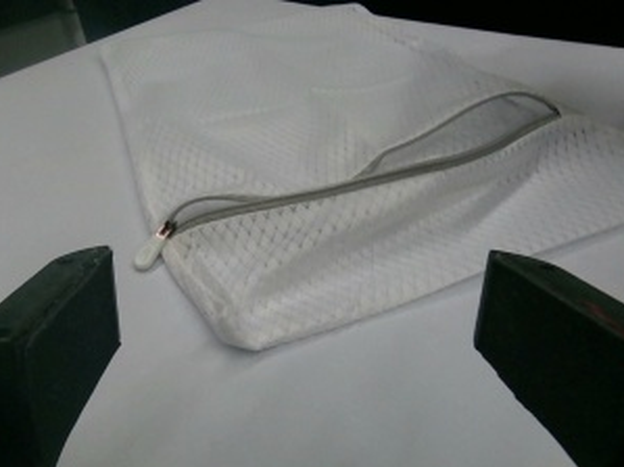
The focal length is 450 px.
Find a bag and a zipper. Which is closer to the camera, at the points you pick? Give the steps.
Bag: pixel (345, 161), depth ~ 27.8 cm
Zipper: pixel (247, 203), depth ~ 24.6 cm
Comparison: 24.6 < 27.8
Answer: zipper
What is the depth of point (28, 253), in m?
0.24
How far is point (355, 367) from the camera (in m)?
0.18
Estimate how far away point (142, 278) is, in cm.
22.3
